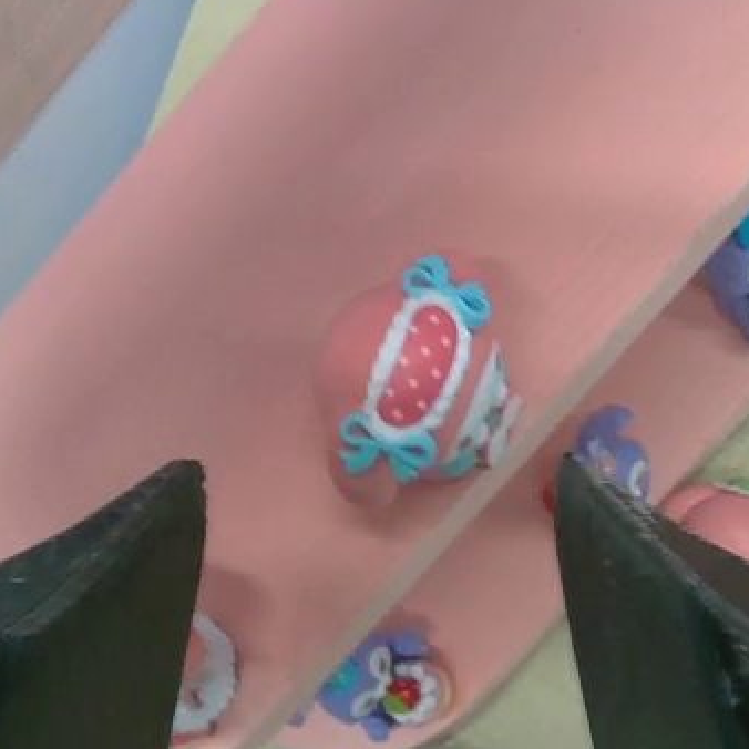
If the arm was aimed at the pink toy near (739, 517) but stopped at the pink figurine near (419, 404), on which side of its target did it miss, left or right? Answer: Left.
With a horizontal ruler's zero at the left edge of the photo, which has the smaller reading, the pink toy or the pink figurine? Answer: The pink figurine.
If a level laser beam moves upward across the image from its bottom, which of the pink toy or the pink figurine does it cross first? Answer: The pink toy.
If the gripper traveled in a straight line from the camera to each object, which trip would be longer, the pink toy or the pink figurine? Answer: The pink toy.
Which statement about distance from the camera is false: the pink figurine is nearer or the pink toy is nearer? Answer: The pink toy is nearer.
